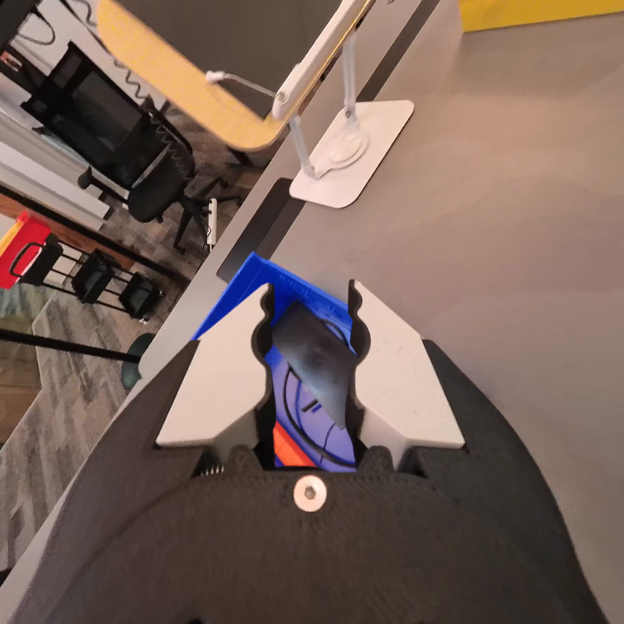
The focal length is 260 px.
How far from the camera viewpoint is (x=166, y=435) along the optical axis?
0.206ft

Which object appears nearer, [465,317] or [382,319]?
[382,319]

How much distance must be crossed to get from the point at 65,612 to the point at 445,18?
0.788 meters

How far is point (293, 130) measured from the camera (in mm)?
391

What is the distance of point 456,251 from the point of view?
1.076 ft

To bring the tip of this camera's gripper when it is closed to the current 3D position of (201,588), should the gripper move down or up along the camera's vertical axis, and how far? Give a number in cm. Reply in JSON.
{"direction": "down", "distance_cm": 5.6}

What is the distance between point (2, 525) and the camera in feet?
6.331

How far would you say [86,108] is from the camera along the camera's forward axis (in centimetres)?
146.5

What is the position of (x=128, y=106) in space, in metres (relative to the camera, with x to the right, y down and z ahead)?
(-1.072, -1.203, 1.529)

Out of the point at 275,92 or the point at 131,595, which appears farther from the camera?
the point at 275,92

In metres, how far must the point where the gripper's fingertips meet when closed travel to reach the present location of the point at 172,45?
0.374

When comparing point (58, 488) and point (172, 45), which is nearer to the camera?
point (172, 45)

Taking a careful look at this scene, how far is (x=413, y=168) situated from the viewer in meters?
0.403

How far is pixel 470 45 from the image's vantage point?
43.2 cm

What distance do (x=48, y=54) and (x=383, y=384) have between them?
2.923 metres

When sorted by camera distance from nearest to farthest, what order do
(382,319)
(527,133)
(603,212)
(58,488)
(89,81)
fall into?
(382,319)
(603,212)
(527,133)
(89,81)
(58,488)

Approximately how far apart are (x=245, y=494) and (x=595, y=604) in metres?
0.058

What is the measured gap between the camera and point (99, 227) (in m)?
3.151

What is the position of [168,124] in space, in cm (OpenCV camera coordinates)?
(-84.4, -110.1, 153.6)

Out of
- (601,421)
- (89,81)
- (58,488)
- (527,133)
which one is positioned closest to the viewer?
(601,421)

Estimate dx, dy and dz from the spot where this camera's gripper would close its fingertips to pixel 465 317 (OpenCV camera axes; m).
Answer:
(0.174, 0.021, 0.146)

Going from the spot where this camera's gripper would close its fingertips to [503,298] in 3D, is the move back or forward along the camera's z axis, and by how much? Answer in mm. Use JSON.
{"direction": "forward", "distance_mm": 134}

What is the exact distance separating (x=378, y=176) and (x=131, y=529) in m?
0.488

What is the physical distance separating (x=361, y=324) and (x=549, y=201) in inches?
13.49

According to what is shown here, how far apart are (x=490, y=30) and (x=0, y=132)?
4.207 metres

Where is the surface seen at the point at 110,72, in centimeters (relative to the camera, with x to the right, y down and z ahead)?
(-215.7, -255.3, 279.6)

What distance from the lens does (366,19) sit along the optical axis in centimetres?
61.7
